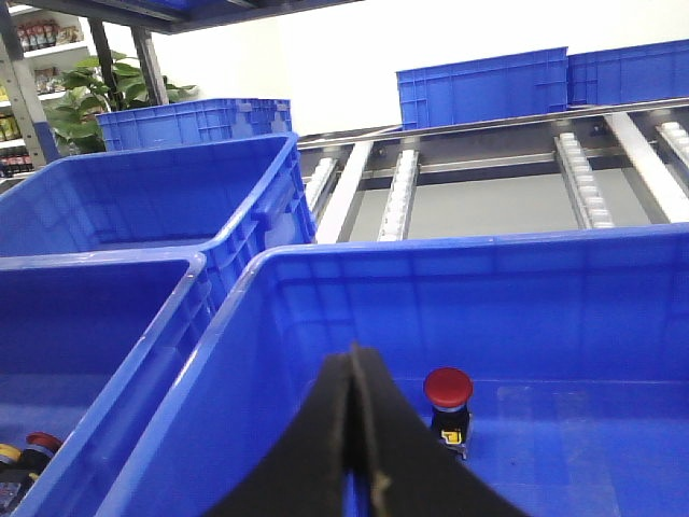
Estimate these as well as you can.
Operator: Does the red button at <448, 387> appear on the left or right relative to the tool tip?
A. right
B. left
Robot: A
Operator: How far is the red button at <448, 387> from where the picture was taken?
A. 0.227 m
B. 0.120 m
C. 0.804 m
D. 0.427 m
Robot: D
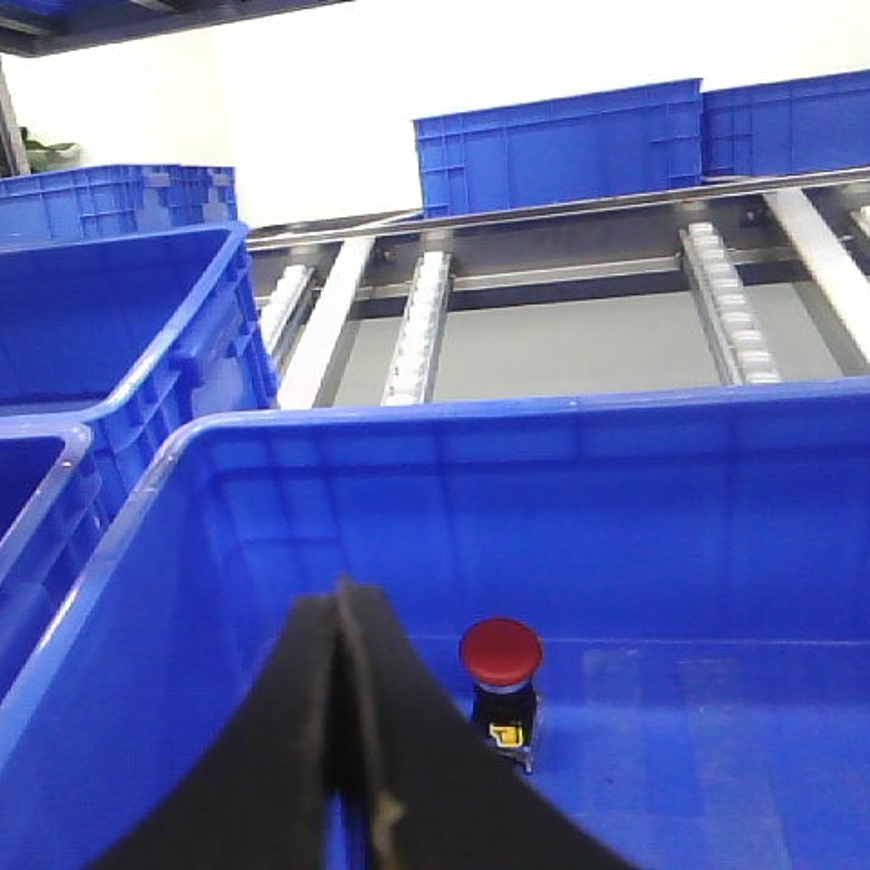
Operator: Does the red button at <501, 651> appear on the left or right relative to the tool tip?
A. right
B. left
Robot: A
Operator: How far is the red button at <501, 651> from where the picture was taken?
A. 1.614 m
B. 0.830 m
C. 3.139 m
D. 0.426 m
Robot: D
